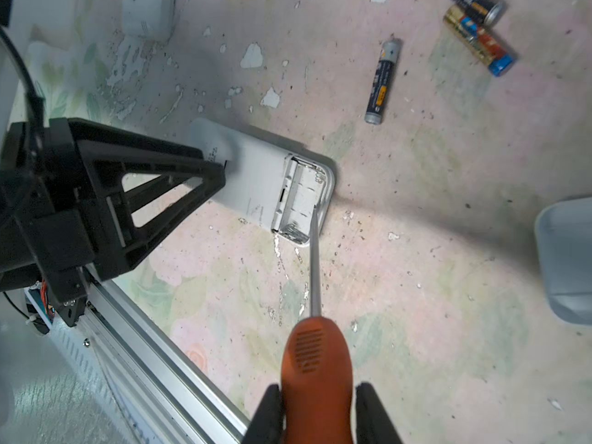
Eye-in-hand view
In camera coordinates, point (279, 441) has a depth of 78 millimetres.
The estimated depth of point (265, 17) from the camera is 231 millimetres.
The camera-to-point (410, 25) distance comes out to 178 millimetres.
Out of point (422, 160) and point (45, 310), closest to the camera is point (422, 160).
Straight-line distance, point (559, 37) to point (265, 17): 183 millimetres.
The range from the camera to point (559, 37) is 142 millimetres.
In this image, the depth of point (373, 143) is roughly 192 millimetres.
